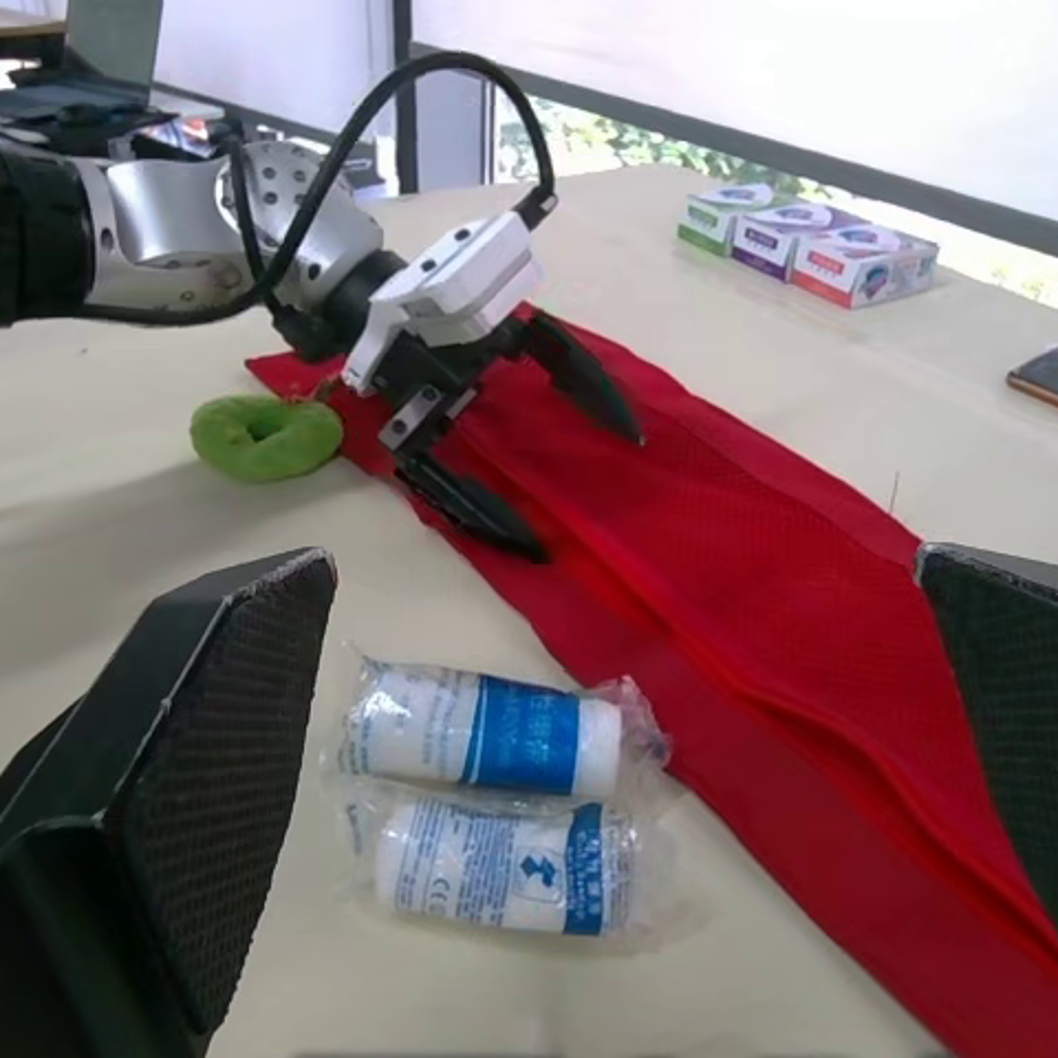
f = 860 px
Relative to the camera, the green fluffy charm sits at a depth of 0.407 m.
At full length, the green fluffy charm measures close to 0.067 m.
